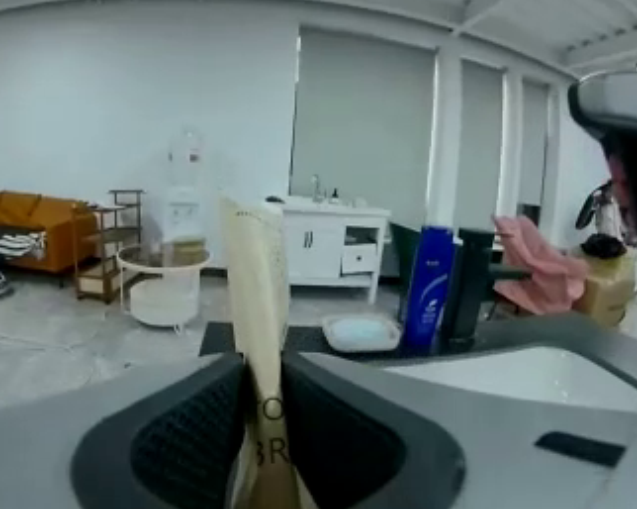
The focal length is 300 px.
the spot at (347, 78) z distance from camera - 2.69 meters
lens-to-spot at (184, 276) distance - 2.12 meters
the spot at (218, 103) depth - 2.40 meters
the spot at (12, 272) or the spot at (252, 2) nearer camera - the spot at (12, 272)
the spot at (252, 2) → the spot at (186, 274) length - 2.62 meters
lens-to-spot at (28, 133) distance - 1.94 meters
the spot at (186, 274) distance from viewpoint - 2.15 meters
